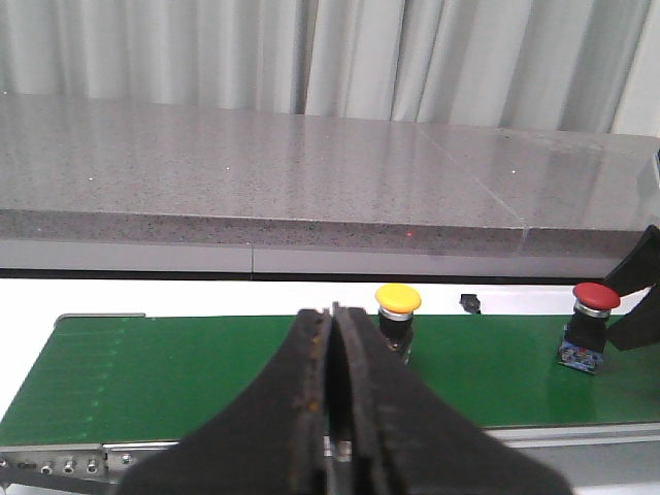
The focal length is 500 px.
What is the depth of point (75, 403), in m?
0.381
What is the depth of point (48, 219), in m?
0.619
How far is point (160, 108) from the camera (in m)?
1.141
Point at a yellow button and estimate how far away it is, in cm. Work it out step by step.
Location: (397, 298)
Edge pixels: (376, 298), (420, 298)
Apparent size = 420 - 376 = 44 px
True size ≈ 3.7 cm
Distance from the camera = focal length * true size / apparent size = 500 * 3.7 / 44 = 42.0 cm
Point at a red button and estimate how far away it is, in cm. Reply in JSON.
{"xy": [596, 296], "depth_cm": 45.7}
